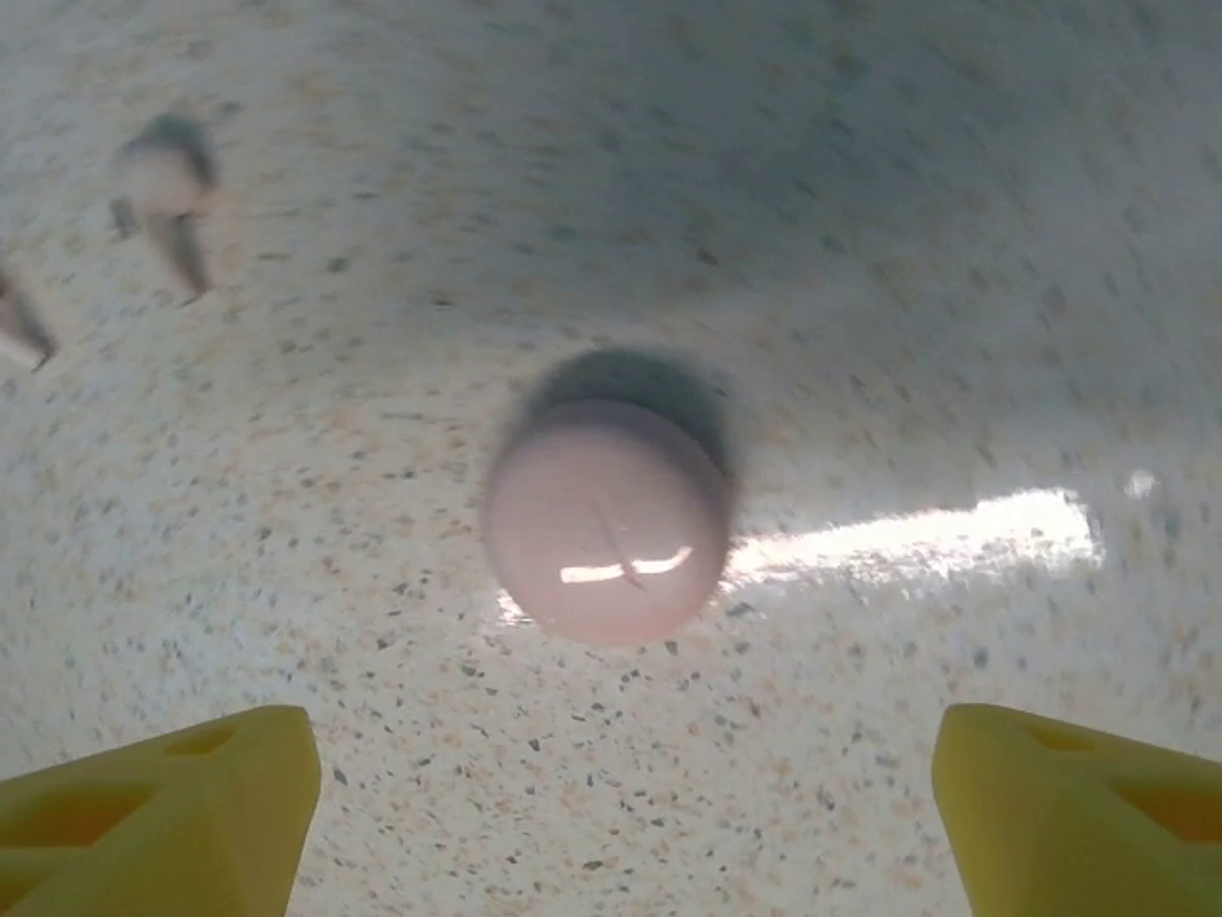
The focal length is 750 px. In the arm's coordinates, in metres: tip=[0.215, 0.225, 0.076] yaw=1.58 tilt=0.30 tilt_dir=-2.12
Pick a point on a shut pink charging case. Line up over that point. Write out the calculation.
Shut pink charging case: at (610, 518)
Spot straight below the gripper: (689, 580)
Error right in the image ≈ -0.015 m
Error up in the image ≈ 0.011 m
Image right, in the arm's axes = (cos(yaw), sin(yaw)) = (cos(1.58), sin(1.58)) = (-0.009, 1.000)
Image up, in the arm's axes = (-sin(yaw), cos(yaw)) = (-1.000, -0.009)
Move = error right × image right + error up × image up = -0.015 × (-0.009, 1.000) + 0.011 × (-1.000, -0.009) = (-0.011, -0.015) m
Target = tip + move = (0.215, 0.225) + (-0.011, -0.015) = (0.204, 0.210) m
Distance to move = √((-0.011)² + (-0.015)²) = 0.019 m
Lined up before moving (within 0.02 m)? 0.019 < 0.02, so yes
